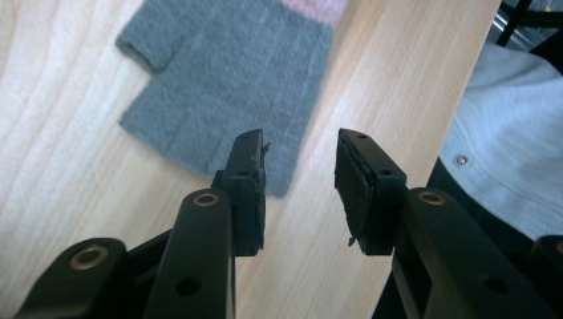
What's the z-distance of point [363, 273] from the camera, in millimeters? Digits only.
183

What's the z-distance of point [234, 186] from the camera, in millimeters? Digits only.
79

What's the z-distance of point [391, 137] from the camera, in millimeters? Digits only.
193

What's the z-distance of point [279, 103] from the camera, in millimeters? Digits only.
175

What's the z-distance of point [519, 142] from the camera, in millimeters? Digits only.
210

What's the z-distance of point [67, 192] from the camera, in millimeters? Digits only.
148

